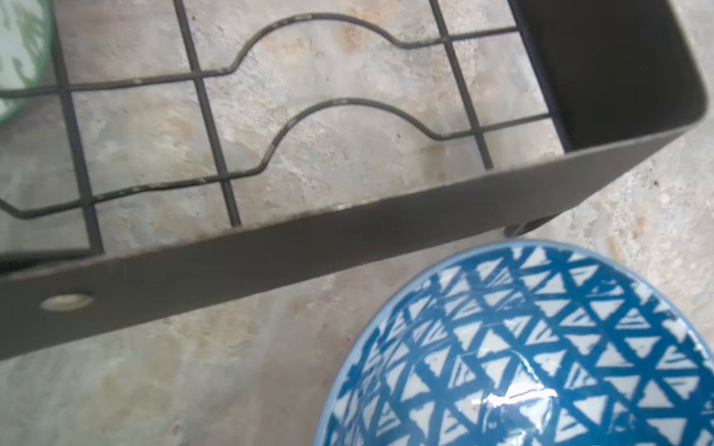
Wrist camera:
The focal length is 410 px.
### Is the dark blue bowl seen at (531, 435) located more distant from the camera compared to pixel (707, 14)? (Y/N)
N.

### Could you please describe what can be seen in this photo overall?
A dark metal rack with crossing wires stands on a mottled beige and grey surface. In front of it, at the lower right, is a glossy blue bowl with a white triangle pattern. Part of a white and green dish shows at the upper left edge.

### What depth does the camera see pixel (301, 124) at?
About 16.4 cm.

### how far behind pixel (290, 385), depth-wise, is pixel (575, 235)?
About 3.5 cm.

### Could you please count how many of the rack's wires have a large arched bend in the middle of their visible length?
Two wires have a large arched bend.

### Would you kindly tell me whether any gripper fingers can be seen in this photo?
No, there are no gripper fingers visible in this photo.

